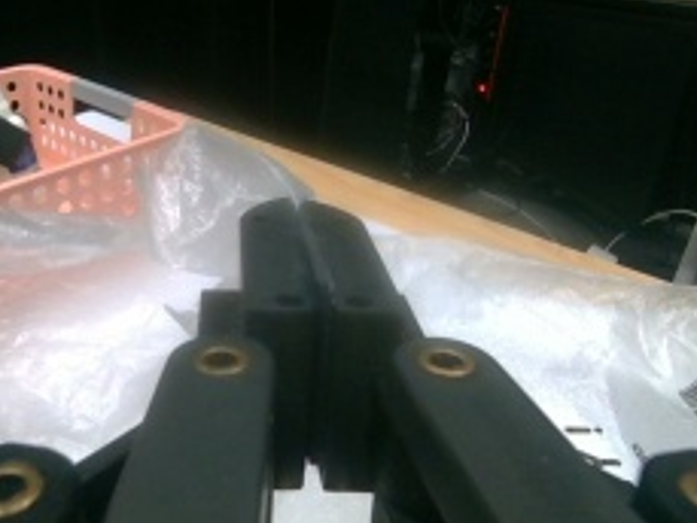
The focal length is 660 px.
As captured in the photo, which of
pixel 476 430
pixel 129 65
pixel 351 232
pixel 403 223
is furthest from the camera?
pixel 129 65

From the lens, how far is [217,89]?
4.955 ft

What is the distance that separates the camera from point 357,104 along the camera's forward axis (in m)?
1.668

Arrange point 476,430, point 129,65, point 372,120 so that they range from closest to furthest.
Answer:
1. point 476,430
2. point 129,65
3. point 372,120

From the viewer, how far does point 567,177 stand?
6.109ft

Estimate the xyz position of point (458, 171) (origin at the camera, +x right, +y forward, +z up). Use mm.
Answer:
(311, 2003, 264)

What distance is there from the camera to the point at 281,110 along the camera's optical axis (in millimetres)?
1604

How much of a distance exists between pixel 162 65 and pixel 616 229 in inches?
47.17

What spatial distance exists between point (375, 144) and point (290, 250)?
1690mm

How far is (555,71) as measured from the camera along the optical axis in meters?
1.800

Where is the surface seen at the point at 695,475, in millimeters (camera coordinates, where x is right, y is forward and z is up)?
(29, 62, -18)

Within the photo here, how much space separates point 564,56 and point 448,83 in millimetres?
302

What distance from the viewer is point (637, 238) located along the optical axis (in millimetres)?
1745

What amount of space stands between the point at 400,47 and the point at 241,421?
1677 mm

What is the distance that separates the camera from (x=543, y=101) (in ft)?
6.069

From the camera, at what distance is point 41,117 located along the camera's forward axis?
1.704 ft

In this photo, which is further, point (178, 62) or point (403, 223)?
point (178, 62)

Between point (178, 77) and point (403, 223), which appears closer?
point (403, 223)

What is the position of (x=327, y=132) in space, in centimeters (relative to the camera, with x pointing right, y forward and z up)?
(-5.8, 166.2, 32.5)

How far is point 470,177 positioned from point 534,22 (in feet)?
1.505

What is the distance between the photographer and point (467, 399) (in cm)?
6.9

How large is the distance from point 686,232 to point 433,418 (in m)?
1.754

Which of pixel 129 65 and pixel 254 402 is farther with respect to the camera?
pixel 129 65
